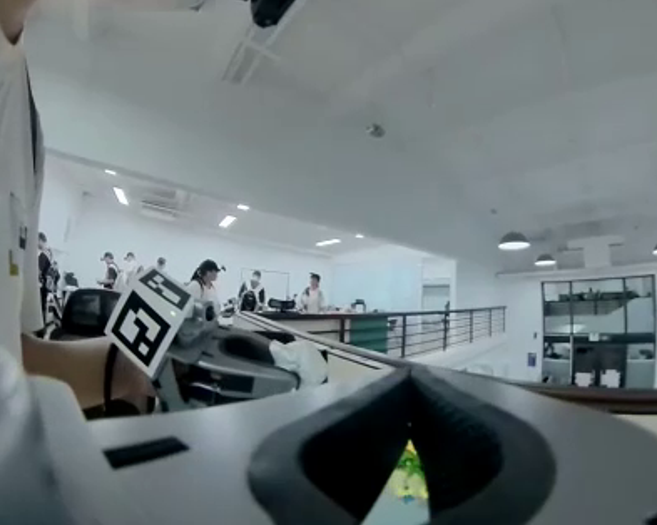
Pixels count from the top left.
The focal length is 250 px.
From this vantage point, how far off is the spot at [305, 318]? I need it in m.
3.27
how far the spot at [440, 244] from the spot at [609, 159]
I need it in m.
3.48
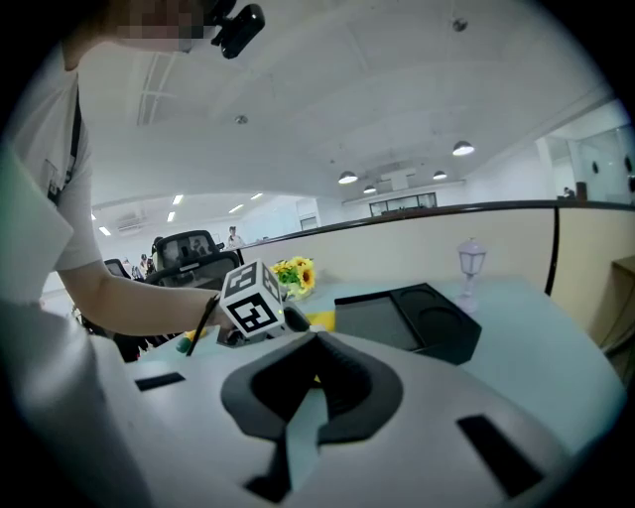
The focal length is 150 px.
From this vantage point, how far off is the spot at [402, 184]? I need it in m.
5.27
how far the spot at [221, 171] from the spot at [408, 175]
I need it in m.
6.33
